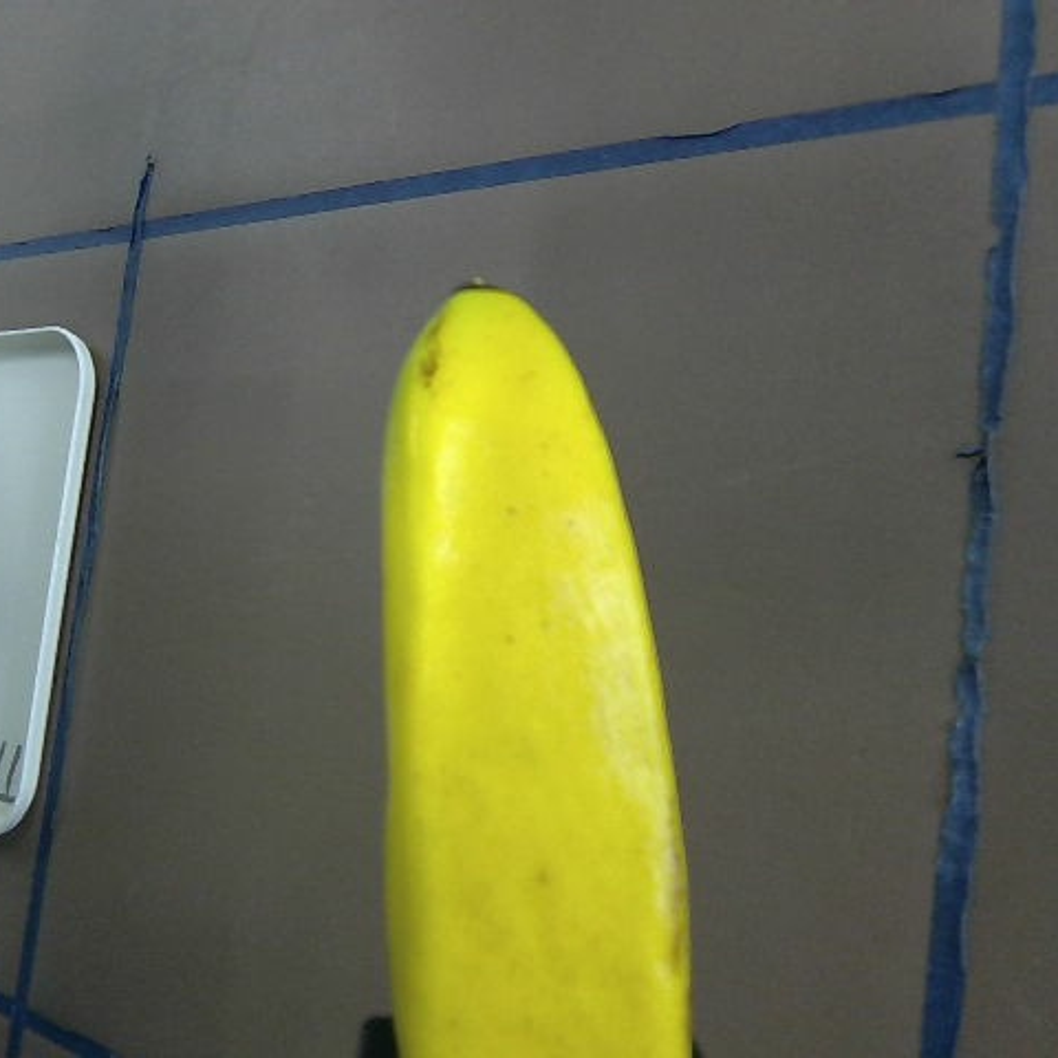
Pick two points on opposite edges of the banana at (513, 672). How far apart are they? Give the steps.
Physical span ≈ 3.2 cm
Edge pixels: (386, 675), (657, 670)
Span in the image = √((657 - 386)² + (675 - 670)²) = 271 px
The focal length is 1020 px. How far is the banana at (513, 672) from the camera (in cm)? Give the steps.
Depth = focal length · physical span / span in the image = 1020 · 3.2 / 271 = 12.0 cm
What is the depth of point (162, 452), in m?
0.501
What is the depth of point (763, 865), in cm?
32.0
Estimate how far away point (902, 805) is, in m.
0.301
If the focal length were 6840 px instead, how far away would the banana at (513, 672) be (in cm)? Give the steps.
Depth = focal length · physical span / span in the image = 6840 · 3.2 / 271 = 80.8 cm
